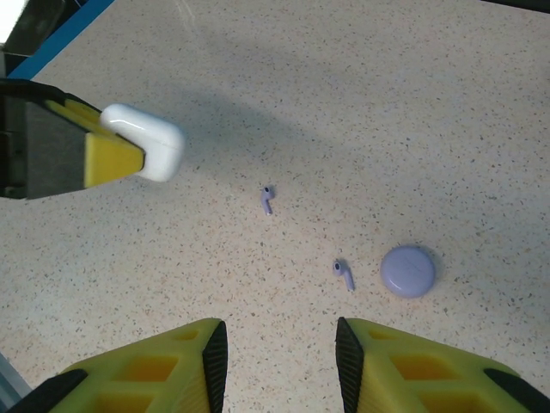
Can the hand, opened 3 inches, get around the round lavender disc? Answer yes or no.
Yes
Q: distance between the lavender earbud seen at 268,195 and the round lavender disc seen at 407,268?
6.5 inches
Depth of the lavender earbud seen at 268,195 from the viewer?
15.0 inches
Estimate the distance between the camera and the round lavender disc.
12.2 inches
